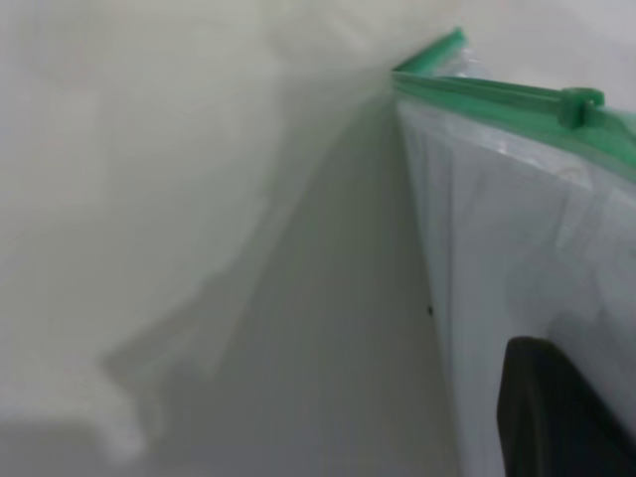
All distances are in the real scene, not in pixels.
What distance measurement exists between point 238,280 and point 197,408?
5.4 cm

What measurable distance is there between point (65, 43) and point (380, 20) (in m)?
0.172

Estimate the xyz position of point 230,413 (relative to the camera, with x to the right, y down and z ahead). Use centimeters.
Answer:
(-3.7, 6.5, 23.7)

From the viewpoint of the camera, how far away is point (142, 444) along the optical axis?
218mm

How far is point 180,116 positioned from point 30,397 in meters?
0.127

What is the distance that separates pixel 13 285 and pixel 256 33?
0.539 ft

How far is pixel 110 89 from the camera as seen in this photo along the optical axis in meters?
0.252

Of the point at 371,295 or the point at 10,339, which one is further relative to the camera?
the point at 371,295

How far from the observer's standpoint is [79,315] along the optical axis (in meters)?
0.221

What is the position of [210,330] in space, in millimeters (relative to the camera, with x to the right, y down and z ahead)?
(-46, 34, 243)

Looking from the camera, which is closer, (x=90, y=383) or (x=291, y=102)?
(x=90, y=383)

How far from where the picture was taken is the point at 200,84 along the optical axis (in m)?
0.274

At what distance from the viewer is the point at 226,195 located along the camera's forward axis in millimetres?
264

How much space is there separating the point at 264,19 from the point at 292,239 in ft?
0.377

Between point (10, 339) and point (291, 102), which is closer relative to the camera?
point (10, 339)

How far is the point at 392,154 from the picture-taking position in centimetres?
31.6

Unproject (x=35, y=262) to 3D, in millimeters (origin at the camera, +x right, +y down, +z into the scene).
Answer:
(-103, 6, 218)

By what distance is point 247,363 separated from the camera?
0.247 meters

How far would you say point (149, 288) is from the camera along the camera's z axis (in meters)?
0.236

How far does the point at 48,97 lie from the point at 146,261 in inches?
2.91

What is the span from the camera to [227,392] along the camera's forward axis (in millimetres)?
239
